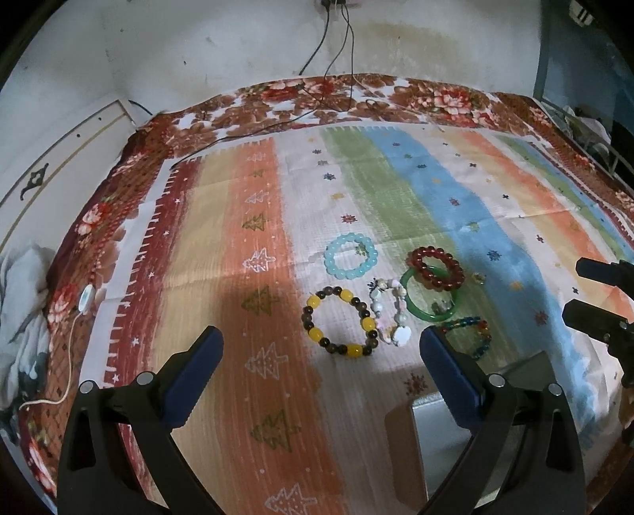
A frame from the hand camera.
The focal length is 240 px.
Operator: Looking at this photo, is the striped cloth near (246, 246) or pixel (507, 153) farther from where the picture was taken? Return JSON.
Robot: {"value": "pixel (507, 153)"}
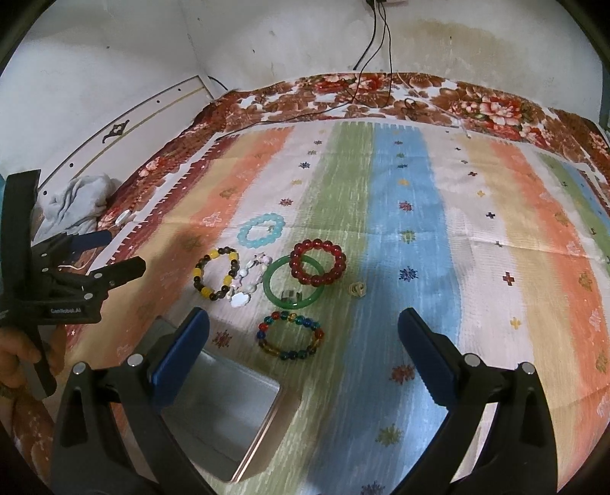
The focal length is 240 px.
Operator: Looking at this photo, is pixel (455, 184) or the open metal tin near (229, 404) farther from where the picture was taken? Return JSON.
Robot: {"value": "pixel (455, 184)"}
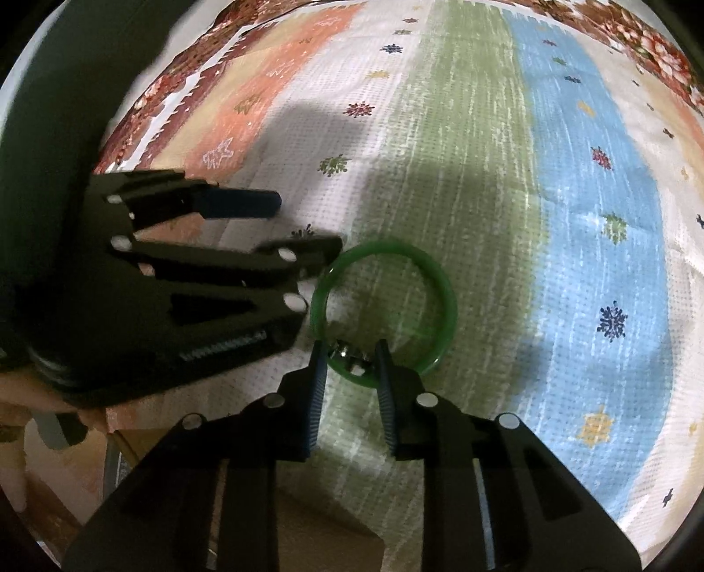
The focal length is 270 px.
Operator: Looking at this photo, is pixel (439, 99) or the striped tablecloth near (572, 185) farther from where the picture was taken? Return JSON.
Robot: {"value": "pixel (439, 99)"}
